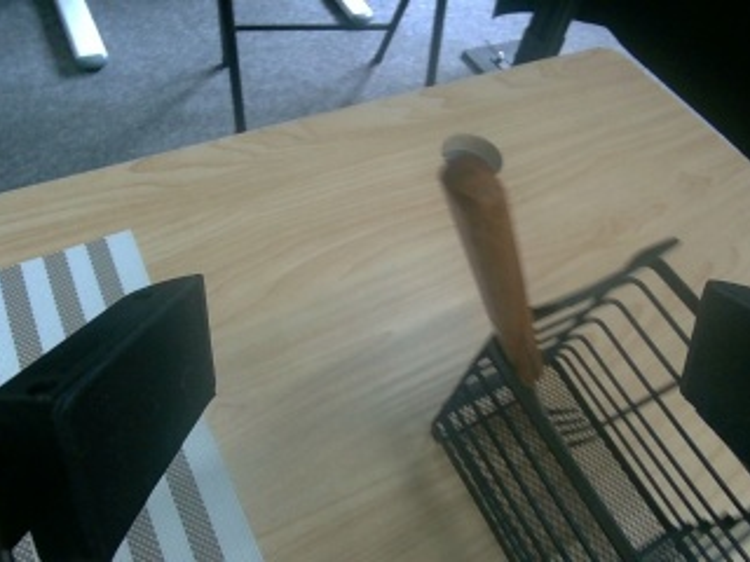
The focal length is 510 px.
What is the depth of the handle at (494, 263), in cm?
11.8
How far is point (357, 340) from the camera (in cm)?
29.7
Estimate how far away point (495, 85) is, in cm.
45.6
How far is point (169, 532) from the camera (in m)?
0.228
